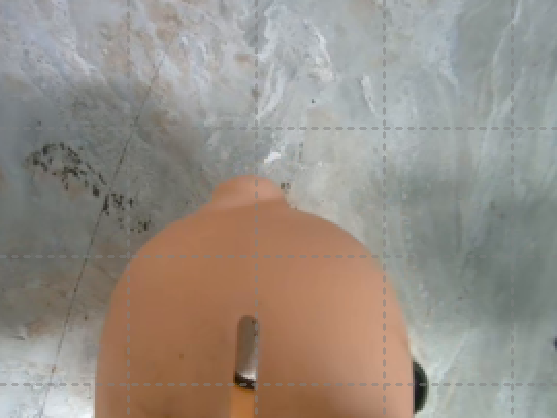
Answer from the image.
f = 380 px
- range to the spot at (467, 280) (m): 0.297
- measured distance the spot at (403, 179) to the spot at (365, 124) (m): 0.045
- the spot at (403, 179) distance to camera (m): 0.269
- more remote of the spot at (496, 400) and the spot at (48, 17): spot at (496, 400)
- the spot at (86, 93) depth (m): 0.168
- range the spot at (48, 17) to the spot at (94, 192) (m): 0.073
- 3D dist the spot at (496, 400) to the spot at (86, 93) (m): 0.351
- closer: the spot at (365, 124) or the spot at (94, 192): spot at (94, 192)
